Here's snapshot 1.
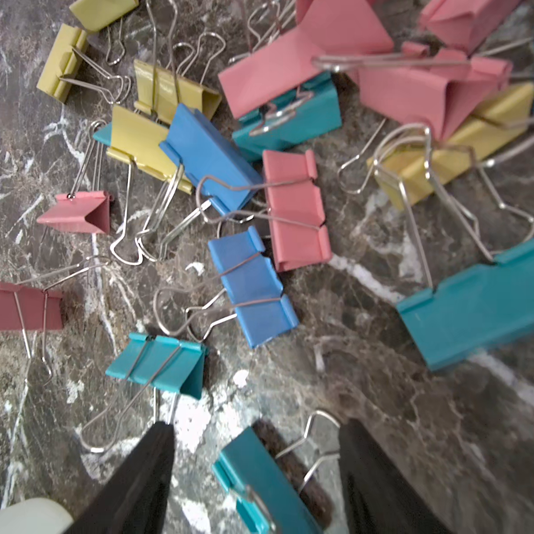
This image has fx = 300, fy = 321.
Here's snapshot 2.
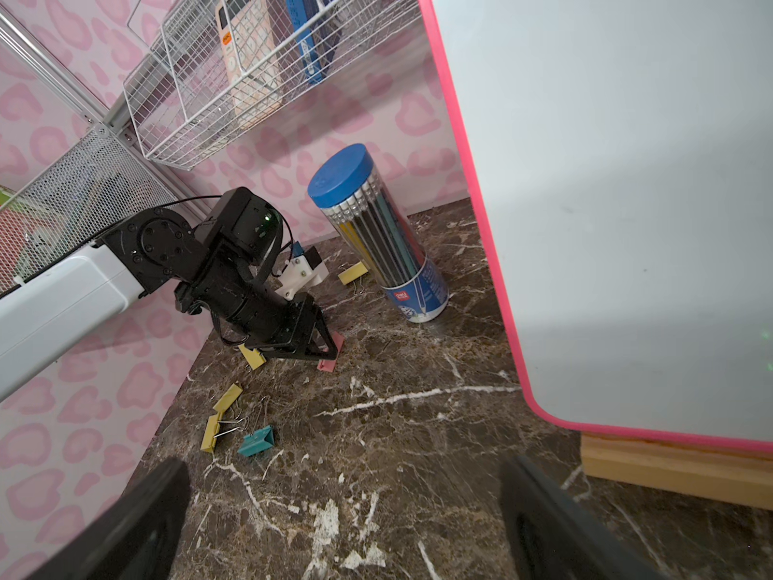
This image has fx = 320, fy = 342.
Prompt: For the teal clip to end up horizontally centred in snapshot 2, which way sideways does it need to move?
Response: Right

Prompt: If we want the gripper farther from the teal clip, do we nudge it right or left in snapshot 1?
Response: Right

